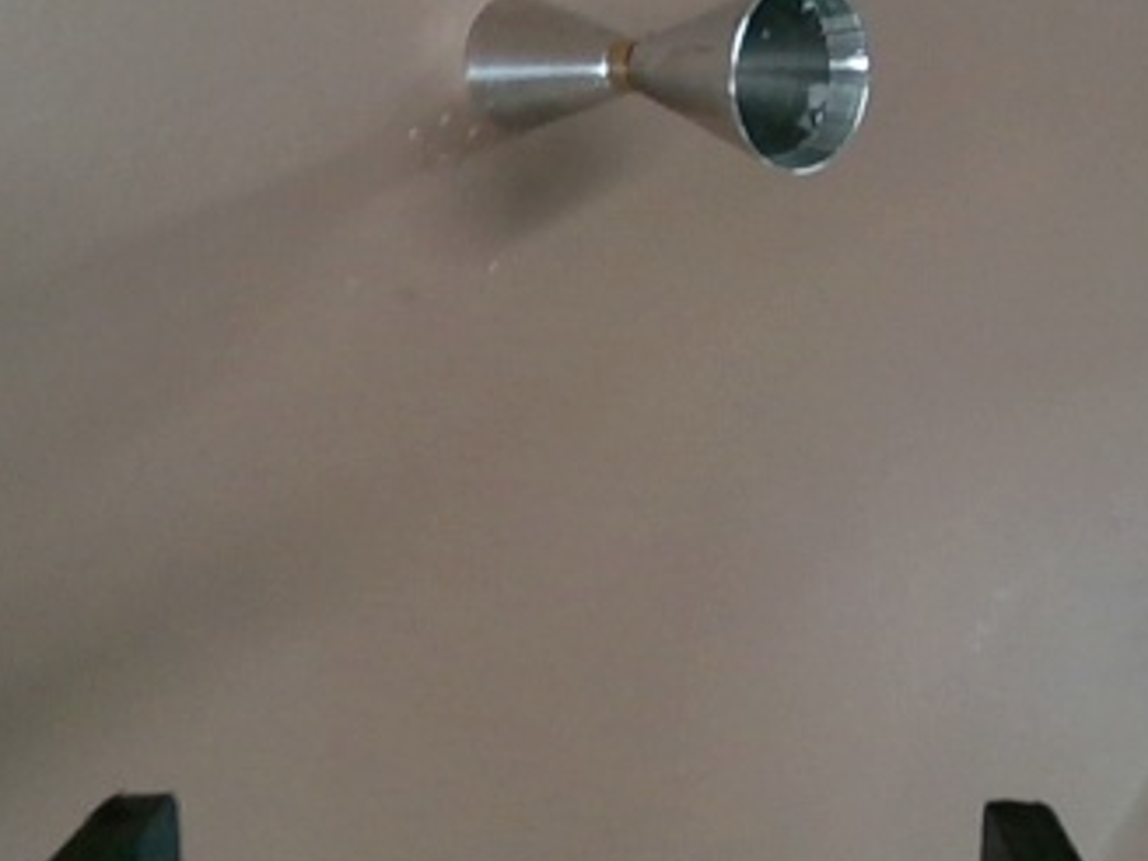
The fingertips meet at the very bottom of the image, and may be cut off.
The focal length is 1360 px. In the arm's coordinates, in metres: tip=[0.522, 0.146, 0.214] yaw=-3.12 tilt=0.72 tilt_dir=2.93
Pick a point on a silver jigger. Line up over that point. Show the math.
Silver jigger: pixel (775, 68)
Spot straight below the gripper: (40, 415)
Offset right in the image ≈ 0.166 m
Offset up in the image ≈ 0.075 m
Image right, in the arm's axes = (cos(yaw), sin(yaw)) = (cos(-3.12), sin(-3.12)) = (-1.000, -0.022)
Image up, in the arm's axes = (-sin(yaw), cos(yaw)) = (0.022, -1.000)
Move = offset right · image right + offset up · image up = 0.166 · (-1.000, -0.022) + 0.075 · (0.022, -1.000) = (-0.164, -0.079) m
Target = tip + move = (0.522, 0.146) + (-0.164, -0.079) = (0.358, 0.067) m
Distance to move = √((-0.164)² + (-0.079)²) = 0.182 m
Lined up before moving (within 0.02 m)? 0.182 ≥ 0.02, so no
